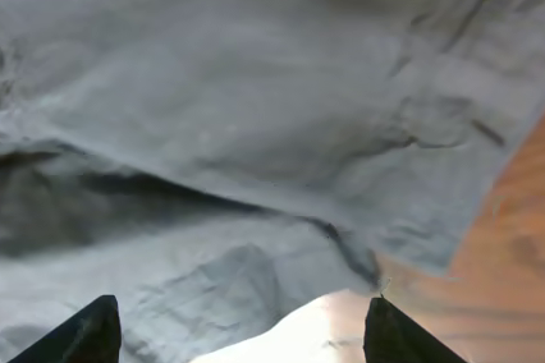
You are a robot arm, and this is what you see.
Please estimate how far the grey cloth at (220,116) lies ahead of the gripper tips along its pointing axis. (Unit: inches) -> 7.0 in
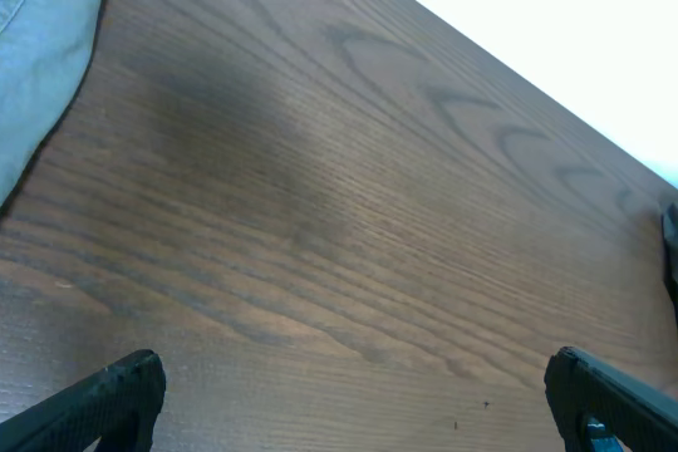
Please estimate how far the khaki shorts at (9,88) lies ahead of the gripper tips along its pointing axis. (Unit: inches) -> 5.4 in
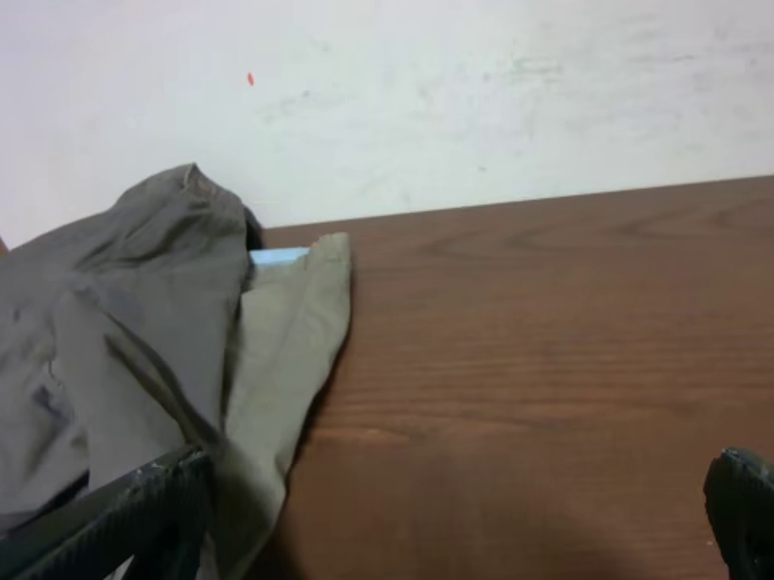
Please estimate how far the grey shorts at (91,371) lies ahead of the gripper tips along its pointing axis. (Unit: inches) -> 4.8 in
